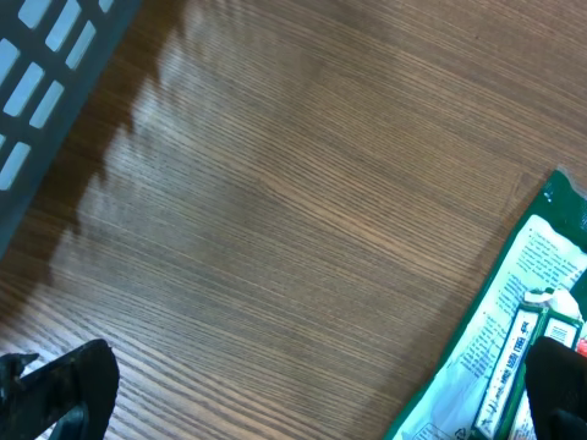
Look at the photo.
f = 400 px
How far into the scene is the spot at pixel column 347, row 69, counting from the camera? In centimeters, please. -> Roughly 27.9 cm from the viewpoint.
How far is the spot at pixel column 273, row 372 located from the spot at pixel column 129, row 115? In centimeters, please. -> About 19.5 cm apart.
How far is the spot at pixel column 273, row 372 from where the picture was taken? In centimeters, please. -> Approximately 26.1 cm.
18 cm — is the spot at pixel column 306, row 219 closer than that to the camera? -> nope
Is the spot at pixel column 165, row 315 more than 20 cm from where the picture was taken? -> yep
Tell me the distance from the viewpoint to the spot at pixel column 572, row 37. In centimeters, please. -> Roughly 28.6 cm.
